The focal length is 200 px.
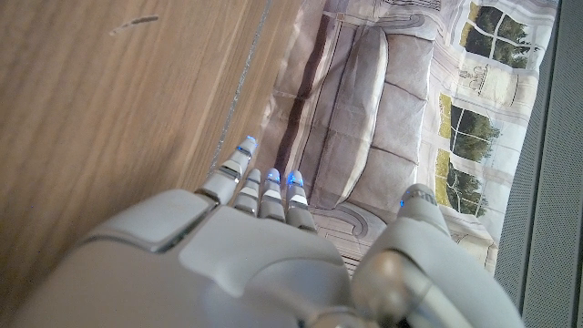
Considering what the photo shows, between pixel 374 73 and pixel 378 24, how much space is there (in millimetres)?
198

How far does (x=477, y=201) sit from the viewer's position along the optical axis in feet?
2.150

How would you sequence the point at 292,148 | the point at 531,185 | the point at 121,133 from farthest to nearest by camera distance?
the point at 531,185 > the point at 292,148 > the point at 121,133

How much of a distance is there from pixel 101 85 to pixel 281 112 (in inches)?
19.41

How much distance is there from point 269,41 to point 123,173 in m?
0.367

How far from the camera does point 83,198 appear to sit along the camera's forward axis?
121mm

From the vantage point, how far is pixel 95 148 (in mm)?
119

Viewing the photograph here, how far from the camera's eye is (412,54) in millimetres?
610

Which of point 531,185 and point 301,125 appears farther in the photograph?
point 531,185

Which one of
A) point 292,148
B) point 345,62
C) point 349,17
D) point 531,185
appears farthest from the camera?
point 531,185

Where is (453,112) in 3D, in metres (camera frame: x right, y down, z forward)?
(0.530, -0.182, 0.683)

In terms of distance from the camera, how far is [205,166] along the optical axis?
28.5 cm

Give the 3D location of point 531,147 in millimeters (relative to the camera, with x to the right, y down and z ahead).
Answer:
(1360, -128, 1173)

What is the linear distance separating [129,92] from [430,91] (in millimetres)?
733

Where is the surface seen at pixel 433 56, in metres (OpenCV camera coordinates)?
(0.434, -0.334, 0.640)

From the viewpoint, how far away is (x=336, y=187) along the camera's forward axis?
1.765 feet

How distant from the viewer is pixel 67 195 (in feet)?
0.367

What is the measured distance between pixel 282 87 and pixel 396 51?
13.88 inches

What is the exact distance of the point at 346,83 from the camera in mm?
585

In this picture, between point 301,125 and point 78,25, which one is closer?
point 78,25

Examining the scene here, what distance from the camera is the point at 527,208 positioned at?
117.6 centimetres

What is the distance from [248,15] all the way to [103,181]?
9.97 inches

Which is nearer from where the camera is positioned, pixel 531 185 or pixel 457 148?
pixel 457 148
